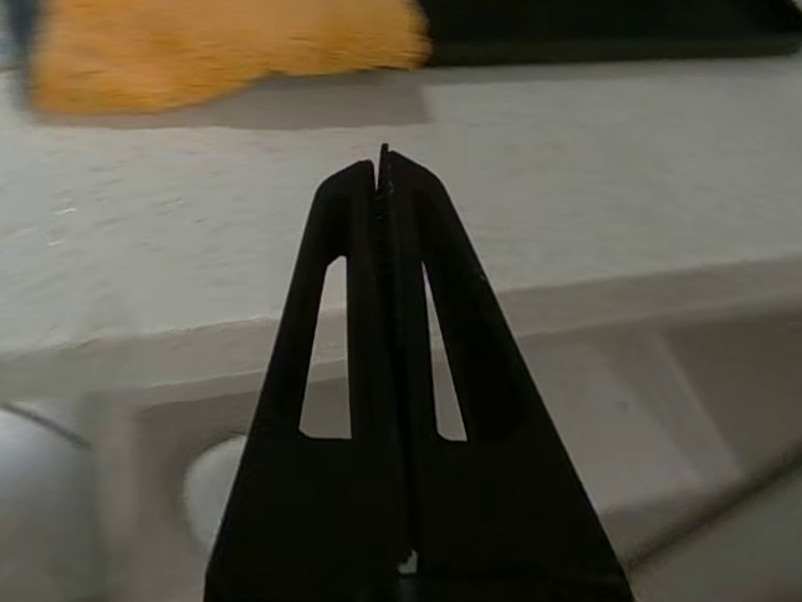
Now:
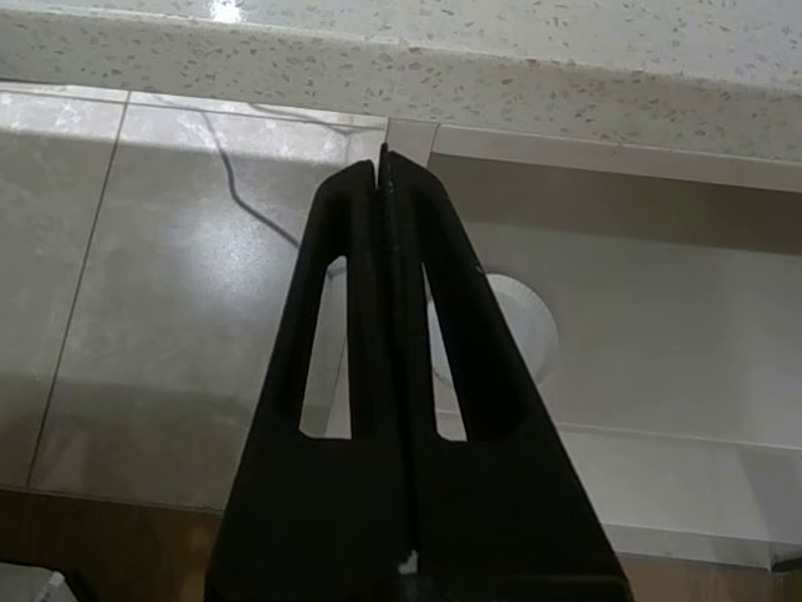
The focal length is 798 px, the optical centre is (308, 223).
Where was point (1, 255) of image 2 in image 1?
out of view
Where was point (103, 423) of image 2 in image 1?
out of view
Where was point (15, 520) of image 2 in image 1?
out of view
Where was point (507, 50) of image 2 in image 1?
[178, 323]
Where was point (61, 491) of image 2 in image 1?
out of view
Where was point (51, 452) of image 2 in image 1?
out of view
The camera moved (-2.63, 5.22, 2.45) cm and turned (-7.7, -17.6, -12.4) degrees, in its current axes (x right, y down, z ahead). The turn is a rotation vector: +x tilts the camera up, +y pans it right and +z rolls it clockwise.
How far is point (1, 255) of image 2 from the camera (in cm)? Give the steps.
Same point in image 1: out of view, so can't triangulate
Estimated depth ~ 119.4 cm
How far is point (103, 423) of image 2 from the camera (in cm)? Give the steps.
Same point in image 1: out of view, so can't triangulate
Estimated depth ~ 107.9 cm
